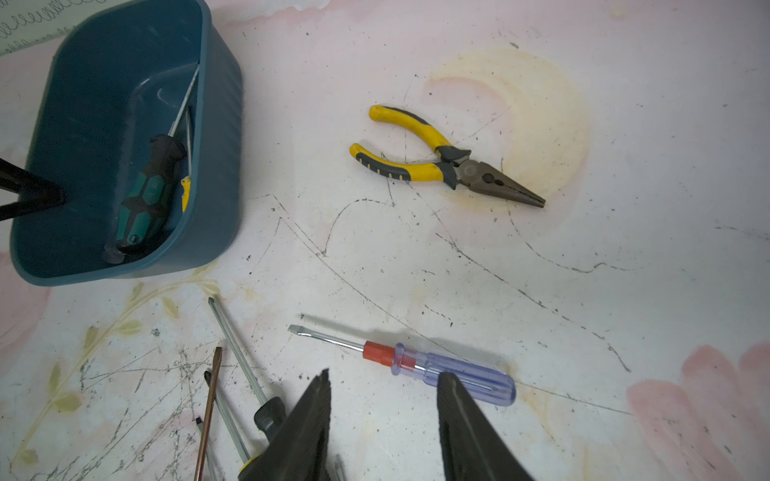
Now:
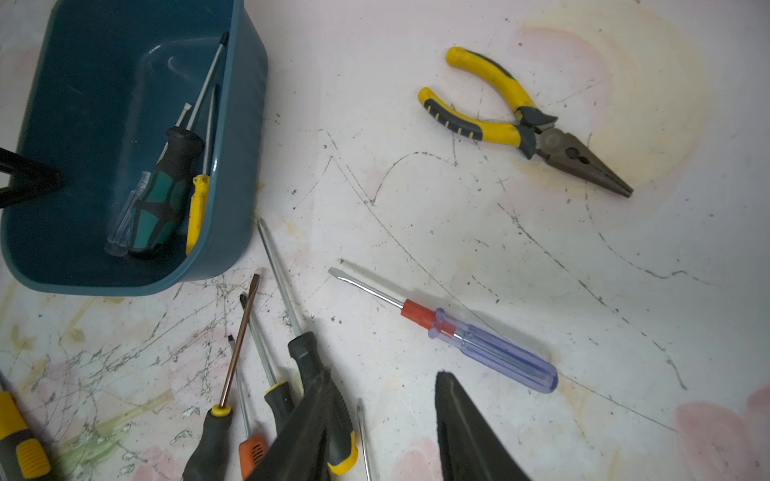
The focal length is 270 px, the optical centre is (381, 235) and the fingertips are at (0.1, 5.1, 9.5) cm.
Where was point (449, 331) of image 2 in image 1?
[410, 364]
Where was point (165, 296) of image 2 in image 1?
[127, 389]
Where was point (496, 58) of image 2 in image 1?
[412, 108]
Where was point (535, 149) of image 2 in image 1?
[457, 180]
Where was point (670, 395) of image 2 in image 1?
[618, 379]
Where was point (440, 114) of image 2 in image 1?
[371, 164]
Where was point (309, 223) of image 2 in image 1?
[266, 285]
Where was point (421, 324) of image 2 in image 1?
[383, 363]
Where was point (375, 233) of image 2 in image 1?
[330, 281]
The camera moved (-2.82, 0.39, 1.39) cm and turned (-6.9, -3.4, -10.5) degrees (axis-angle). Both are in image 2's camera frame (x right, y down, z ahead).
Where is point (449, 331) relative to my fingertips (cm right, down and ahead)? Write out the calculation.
In image 1: (410, 364)
Lens distortion: small
Corrected for the turn = (410, 364) rotated by (6.9, 3.4, 10.5) degrees = (404, 331)
Disparity in x = 404 − 449 = -45 px
Pixels from centre = 404 − 381 = 23 px
Depth = (focal length × move right − pixels from centre × move ahead) / disparity = (270 × (-2.82) − 23 × 1.39) / (-45) = (-761.4 − 31.97) / (-45) = -793.37 / (-45) = 17.6 cm
Right of the camera ≈ 4.5 cm
Down from the camera ≈ 5.9 cm
Offset = (right, down, depth) − fingertips = (4.5, 5.9, 17.6) − (0.1, 5.1, 9.5) = (4.4, 0.8, 8.1) cm
Would closing now pinch that exact spot? no
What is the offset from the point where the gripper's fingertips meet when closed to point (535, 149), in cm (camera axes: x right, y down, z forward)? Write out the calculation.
In image 1: (457, 180)
Lens distortion: small
Corrected for the turn = (457, 180) rotated by (6.9, 3.4, 10.5) degrees = (489, 161)
Disparity in x = 489 − 535 = -46 px
Pixels from centre = 489 − 381 = 108 px
Depth = (focal length × move right − pixels from centre × move ahead) / disparity = (270 × (-2.82) − 108 × 1.39) / (-46) = (-761.4 − 150.12) / (-46) = -911.52 / (-46) = 19.8 cm
Right of the camera ≈ 11.4 cm
Down from the camera ≈ -5.9 cm
Offset = (right, down, depth) − fingertips = (11.4, -5.9, 19.8) − (0.1, 5.1, 9.5) = (11.3, -11.0, 10.3) cm
Would closing now pinch that exact spot? no
